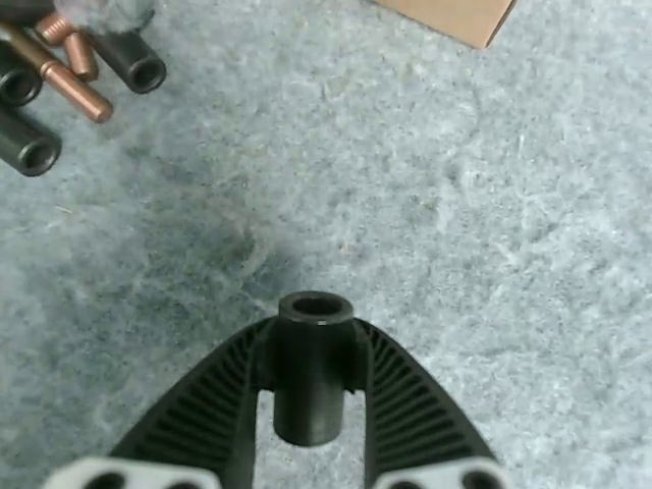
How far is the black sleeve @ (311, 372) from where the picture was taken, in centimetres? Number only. 10.6
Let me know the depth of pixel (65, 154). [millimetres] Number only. 182
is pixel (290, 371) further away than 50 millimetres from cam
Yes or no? Yes
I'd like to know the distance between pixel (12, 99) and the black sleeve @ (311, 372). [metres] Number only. 0.167
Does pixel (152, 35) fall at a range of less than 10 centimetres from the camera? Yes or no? No
